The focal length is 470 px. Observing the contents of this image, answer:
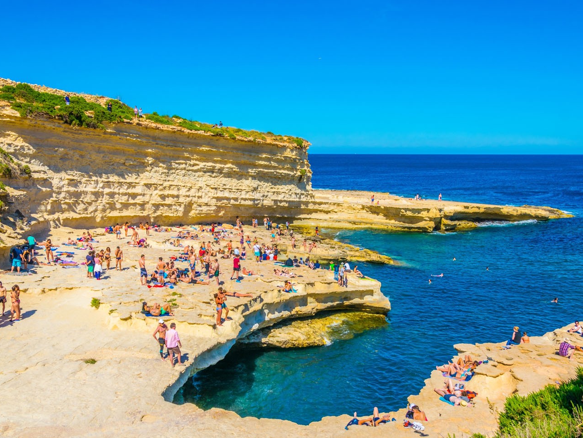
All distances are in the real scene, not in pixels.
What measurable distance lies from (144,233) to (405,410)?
23797 mm

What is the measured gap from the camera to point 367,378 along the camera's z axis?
1853cm

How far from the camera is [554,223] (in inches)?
2055

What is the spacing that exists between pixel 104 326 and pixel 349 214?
35500 millimetres

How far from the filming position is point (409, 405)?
45.0ft

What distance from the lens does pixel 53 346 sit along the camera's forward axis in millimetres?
15075

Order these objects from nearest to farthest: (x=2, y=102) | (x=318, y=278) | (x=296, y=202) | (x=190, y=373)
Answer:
1. (x=190, y=373)
2. (x=318, y=278)
3. (x=2, y=102)
4. (x=296, y=202)

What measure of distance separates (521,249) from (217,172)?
26.5 metres

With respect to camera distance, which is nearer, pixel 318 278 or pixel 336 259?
pixel 318 278

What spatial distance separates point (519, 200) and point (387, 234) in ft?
124

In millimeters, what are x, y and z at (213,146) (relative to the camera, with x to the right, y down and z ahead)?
(-6235, -5761, 37943)

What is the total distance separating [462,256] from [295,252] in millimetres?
14285

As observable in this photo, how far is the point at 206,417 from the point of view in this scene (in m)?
12.5

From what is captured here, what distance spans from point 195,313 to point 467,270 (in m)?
22.7

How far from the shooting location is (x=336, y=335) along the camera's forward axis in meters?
22.3

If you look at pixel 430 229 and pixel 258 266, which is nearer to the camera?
pixel 258 266

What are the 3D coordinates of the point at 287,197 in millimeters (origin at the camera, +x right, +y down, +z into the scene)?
(-383, -2042, 45168)

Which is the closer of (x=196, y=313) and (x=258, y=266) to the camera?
(x=196, y=313)

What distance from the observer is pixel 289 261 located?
2756 cm

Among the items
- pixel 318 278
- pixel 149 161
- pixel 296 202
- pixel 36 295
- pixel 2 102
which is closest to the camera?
pixel 36 295

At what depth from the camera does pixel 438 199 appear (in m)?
67.2

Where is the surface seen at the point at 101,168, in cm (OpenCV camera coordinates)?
(-1309, -345, 3276)

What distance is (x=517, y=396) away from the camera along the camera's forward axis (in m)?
10.7
